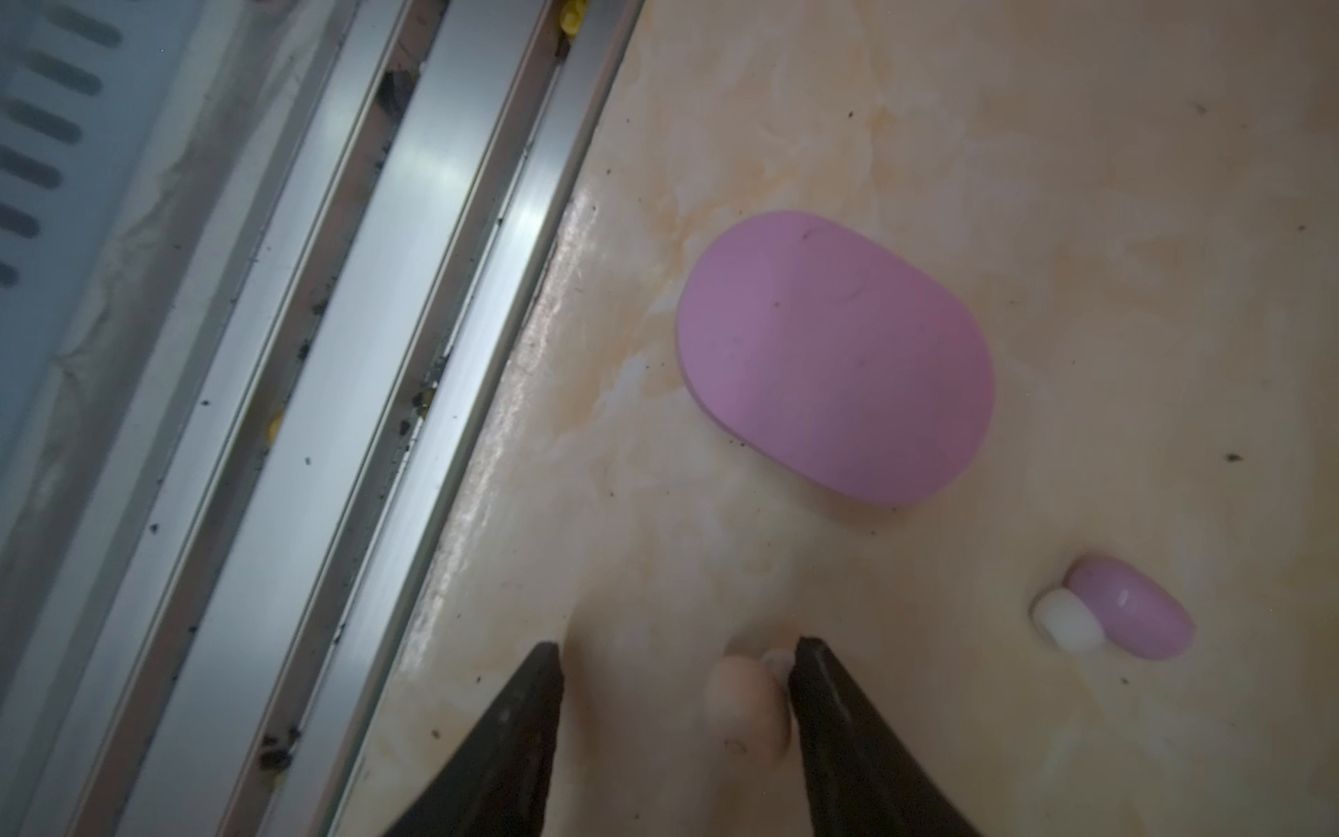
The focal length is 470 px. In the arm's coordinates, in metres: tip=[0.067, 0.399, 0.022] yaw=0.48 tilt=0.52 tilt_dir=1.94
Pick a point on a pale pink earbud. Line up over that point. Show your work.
Pale pink earbud: at (747, 705)
Spot straight below the gripper: (673, 649)
Error right in the image: about 0.014 m
Error up in the image: about -0.006 m
Image right, in the arm's axes = (cos(yaw), sin(yaw)) = (cos(0.48), sin(0.48)) = (0.887, 0.462)
Image up, in the arm's axes = (-sin(yaw), cos(yaw)) = (-0.462, 0.887)
Move = error right * image right + error up * image up = 0.014 * (0.887, 0.462) + (-0.006) * (-0.462, 0.887) = (0.015, 0.001) m
New position = tip + move = (0.067, 0.399) + (0.015, 0.001) = (0.082, 0.400) m
Length of the move = sqrt(0.015^2 + 0.001^2) = 0.015 m
Already lined up (within 0.02 m)? 0.015 < 0.02, so yes
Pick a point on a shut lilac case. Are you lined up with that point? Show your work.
Shut lilac case: at (833, 355)
Spot straight below the gripper: (673, 649)
Error right in the image: about 0.026 m
Error up in the image: about 0.059 m
Image right, in the arm's axes = (cos(yaw), sin(yaw)) = (cos(0.48), sin(0.48)) = (0.887, 0.462)
Image up, in the arm's axes = (-sin(yaw), cos(yaw)) = (-0.462, 0.887)
Move = error right * image right + error up * image up = 0.026 * (0.887, 0.462) + 0.059 * (-0.462, 0.887) = (-0.004, 0.064) m
New position = tip + move = (0.067, 0.399) + (-0.004, 0.064) = (0.063, 0.463) m
Length of the move = sqrt((-0.004)^2 + 0.064^2) = 0.064 m
Lined up (within 0.02 m)? 0.064 >= 0.02, so no
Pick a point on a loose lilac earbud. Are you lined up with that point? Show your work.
Loose lilac earbud: at (1119, 608)
Spot straight below the gripper: (673, 649)
Error right in the image: about 0.091 m
Error up in the image: about 0.011 m
Image right, in the arm's axes = (cos(yaw), sin(yaw)) = (cos(0.48), sin(0.48)) = (0.887, 0.462)
Image up, in the arm's axes = (-sin(yaw), cos(yaw)) = (-0.462, 0.887)
Move = error right * image right + error up * image up = 0.091 * (0.887, 0.462) + 0.011 * (-0.462, 0.887) = (0.076, 0.052) m
New position = tip + move = (0.067, 0.399) + (0.076, 0.052) = (0.143, 0.451) m
Length of the move = sqrt(0.076^2 + 0.052^2) = 0.092 m
Lined up (within 0.02 m)? 0.092 >= 0.02, so no
